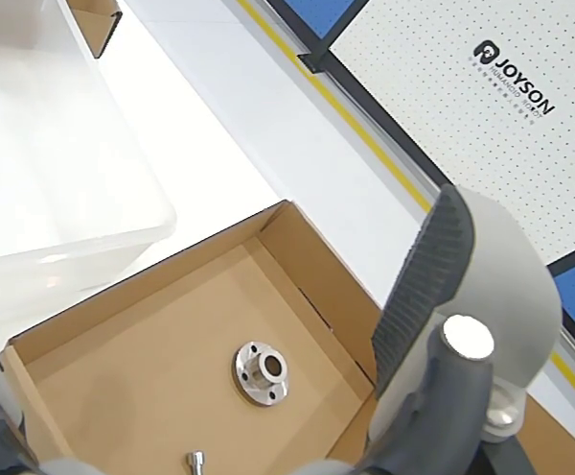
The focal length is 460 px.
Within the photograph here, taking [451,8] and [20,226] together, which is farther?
[451,8]

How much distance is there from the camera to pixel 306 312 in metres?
0.482

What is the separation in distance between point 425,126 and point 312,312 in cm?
105.4

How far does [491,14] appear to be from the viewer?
3.800ft

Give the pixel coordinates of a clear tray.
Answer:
[47,251]

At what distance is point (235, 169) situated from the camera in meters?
0.560

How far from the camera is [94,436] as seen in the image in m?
0.308

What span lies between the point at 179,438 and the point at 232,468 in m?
0.046

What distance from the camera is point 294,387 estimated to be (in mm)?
430

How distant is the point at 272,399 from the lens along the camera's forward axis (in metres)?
0.403

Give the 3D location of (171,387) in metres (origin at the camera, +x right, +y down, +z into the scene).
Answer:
(-0.088, 0.112, 0.357)

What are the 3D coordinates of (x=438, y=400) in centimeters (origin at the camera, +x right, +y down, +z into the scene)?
(2.2, 2.4, 7.6)

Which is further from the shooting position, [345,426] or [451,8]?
[451,8]

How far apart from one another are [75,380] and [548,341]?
1.006 ft

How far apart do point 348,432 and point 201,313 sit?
16.0 centimetres

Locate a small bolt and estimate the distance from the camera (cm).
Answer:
(196, 467), 33.6 cm

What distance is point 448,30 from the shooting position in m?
1.224

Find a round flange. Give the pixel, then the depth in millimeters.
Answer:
[260, 372], 398 millimeters

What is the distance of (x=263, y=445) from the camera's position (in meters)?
0.384

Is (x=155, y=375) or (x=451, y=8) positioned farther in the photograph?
(x=451, y=8)
